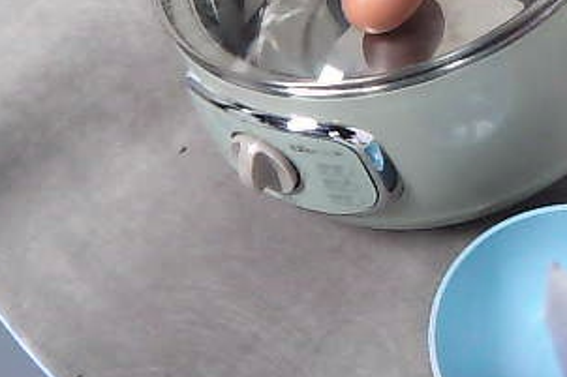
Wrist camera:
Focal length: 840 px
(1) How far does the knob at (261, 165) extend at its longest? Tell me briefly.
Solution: 38 millimeters, roughly.
